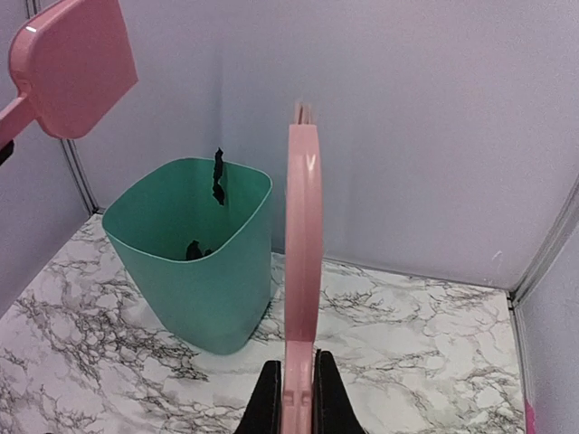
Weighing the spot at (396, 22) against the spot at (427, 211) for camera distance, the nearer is the spot at (396, 22).
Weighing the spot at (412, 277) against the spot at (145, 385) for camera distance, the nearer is the spot at (145, 385).
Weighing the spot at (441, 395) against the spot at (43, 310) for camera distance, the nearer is the spot at (441, 395).
